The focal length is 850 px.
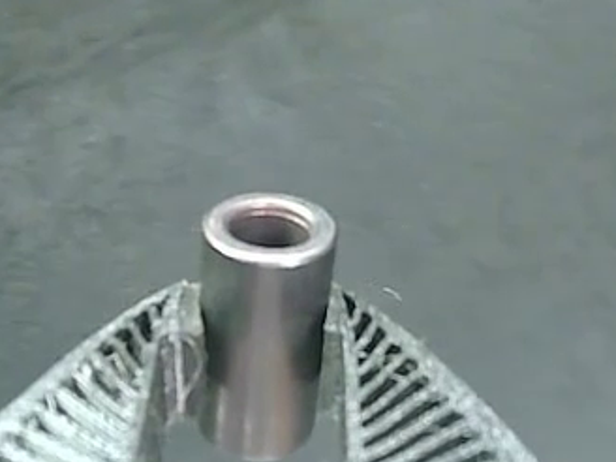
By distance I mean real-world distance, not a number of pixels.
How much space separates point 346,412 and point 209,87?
18.6 cm

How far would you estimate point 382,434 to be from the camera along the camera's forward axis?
0.10 metres

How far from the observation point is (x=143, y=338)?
11.8 centimetres

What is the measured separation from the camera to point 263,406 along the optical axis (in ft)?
0.41

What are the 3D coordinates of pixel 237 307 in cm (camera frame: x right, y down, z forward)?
(-1.0, 1.0, 11.8)

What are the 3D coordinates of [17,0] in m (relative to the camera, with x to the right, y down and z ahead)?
(-0.099, -0.079, 0.284)

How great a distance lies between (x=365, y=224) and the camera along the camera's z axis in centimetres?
26.1

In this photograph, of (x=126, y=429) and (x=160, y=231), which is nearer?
(x=126, y=429)

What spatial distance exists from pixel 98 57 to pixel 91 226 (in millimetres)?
58

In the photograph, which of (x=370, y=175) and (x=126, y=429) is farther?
(x=370, y=175)

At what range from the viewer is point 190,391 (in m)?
0.12

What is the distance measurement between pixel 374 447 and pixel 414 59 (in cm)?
19.6

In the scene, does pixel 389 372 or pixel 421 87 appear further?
pixel 421 87

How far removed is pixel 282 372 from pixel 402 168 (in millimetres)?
152

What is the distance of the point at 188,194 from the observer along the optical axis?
0.870ft

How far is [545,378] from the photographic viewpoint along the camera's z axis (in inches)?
9.77

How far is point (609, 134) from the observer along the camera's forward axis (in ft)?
0.88

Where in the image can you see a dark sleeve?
[267, 254]
